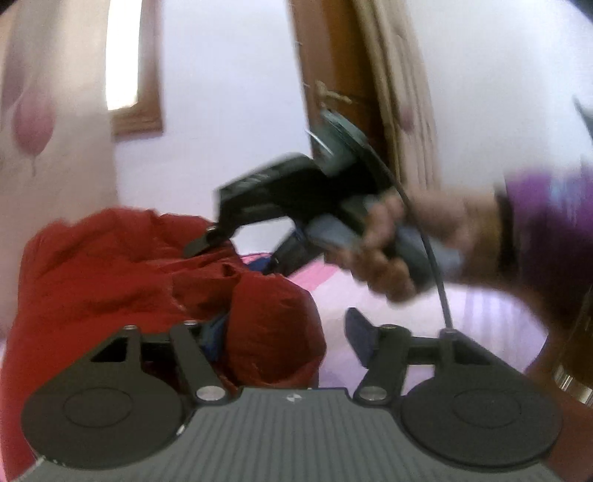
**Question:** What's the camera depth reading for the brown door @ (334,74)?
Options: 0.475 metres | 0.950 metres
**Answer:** 0.950 metres

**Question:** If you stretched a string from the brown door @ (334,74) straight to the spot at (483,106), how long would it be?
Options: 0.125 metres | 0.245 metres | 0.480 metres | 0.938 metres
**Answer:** 0.938 metres

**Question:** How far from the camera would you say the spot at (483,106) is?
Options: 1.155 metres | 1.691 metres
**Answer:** 1.155 metres

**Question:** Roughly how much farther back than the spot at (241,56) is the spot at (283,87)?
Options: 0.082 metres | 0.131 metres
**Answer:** 0.131 metres

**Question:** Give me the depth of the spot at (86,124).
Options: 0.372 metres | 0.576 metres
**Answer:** 0.372 metres

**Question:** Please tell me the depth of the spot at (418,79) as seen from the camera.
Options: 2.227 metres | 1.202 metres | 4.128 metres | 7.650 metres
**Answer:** 1.202 metres

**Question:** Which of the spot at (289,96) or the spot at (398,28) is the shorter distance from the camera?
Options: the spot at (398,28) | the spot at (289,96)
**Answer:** the spot at (289,96)

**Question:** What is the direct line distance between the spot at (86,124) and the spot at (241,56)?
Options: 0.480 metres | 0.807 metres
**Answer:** 0.480 metres

